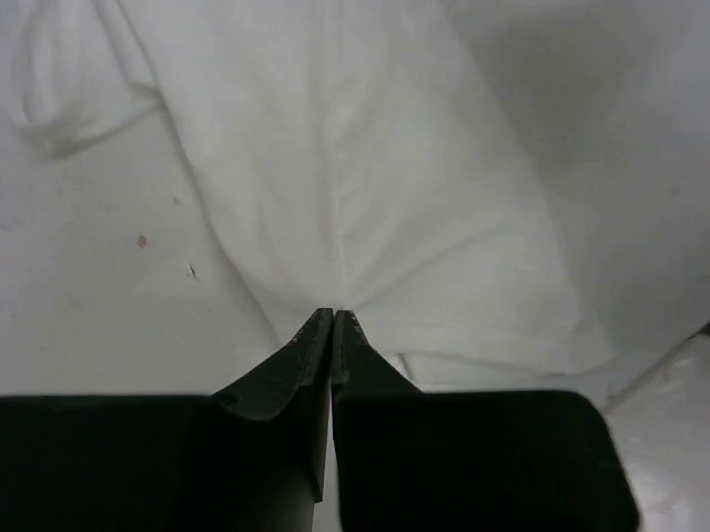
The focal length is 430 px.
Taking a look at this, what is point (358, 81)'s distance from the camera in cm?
21.2

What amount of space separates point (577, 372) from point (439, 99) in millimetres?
160

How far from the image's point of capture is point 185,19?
0.656 feet

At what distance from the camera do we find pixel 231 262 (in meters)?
0.203

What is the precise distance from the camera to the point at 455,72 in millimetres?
219

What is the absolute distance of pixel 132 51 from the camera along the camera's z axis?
0.197 meters

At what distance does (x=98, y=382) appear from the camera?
0.639ft

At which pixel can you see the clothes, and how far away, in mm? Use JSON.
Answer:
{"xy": [367, 198], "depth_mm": 212}

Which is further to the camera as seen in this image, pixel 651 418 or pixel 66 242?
pixel 651 418

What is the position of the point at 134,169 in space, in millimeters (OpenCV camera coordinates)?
(-97, -47, 197)

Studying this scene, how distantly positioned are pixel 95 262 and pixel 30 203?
3.8 centimetres

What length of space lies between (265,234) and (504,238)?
121 millimetres

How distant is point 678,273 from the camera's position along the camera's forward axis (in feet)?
0.780

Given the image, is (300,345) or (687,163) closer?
(300,345)

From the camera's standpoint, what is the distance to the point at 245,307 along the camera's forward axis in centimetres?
20.4

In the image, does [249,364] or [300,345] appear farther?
[249,364]

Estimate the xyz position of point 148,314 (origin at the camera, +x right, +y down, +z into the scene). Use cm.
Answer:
(-9.1, 1.9, 19.8)

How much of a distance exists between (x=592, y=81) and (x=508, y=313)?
5.26 inches
